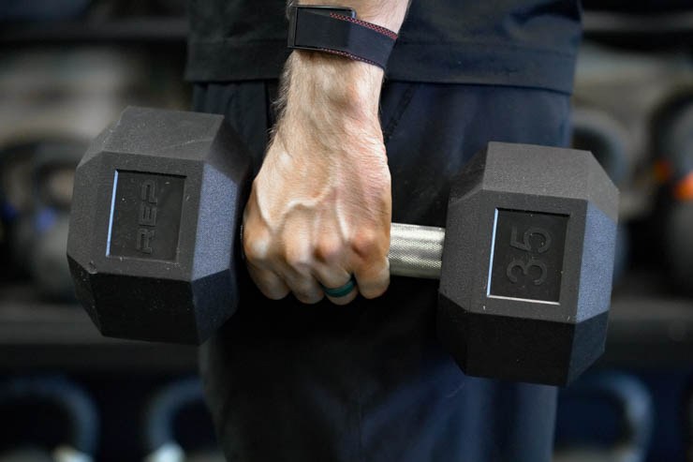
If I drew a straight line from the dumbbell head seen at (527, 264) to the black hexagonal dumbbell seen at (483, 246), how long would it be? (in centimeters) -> 2.7 cm
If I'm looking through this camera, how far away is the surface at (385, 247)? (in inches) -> 29.1 in
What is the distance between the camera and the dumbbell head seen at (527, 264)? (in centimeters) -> 73.3 cm
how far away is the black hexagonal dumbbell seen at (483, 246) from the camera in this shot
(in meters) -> 0.734 m
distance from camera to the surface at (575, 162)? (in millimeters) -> 758 mm
